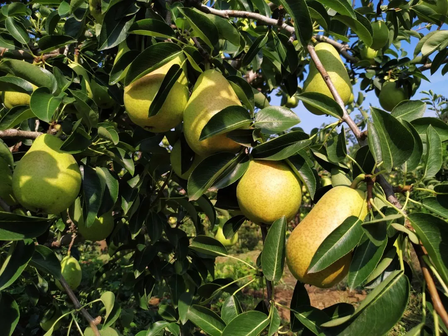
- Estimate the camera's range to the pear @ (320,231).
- 0.452 m
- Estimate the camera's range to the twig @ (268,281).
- 0.520 m
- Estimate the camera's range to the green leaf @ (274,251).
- 0.468 m
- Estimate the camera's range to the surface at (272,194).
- 0.478 m
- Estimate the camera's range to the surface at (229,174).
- 0.505 m
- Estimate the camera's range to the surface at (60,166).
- 0.528 m
